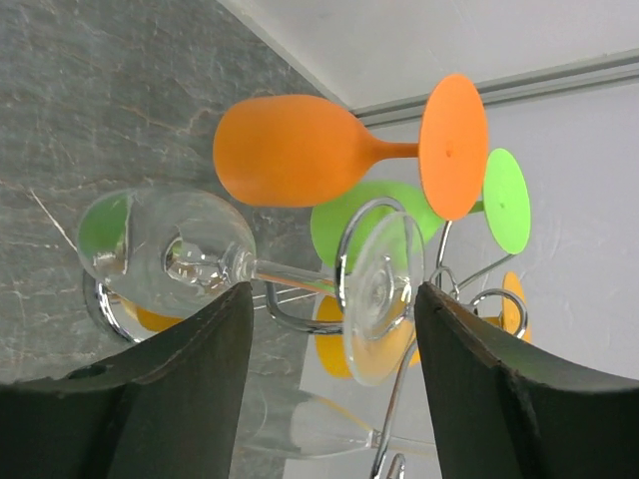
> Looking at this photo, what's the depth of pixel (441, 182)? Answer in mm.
217 mm
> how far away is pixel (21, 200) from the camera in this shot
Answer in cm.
37.0 cm
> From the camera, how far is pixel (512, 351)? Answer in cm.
8.5 cm
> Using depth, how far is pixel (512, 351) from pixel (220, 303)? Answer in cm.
7.5 cm
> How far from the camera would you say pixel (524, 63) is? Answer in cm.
56.2 cm
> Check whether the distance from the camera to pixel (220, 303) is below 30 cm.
yes
